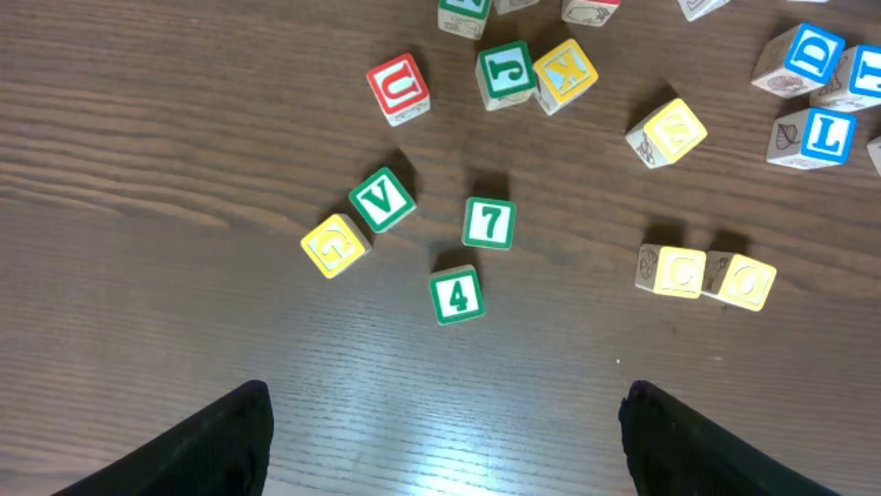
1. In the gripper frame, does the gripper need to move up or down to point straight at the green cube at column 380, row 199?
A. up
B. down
B
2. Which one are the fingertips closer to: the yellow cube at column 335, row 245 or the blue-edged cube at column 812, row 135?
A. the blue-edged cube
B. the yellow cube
B
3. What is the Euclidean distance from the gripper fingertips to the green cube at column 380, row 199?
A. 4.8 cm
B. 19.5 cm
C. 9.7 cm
B
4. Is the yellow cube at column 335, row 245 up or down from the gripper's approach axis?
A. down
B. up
A
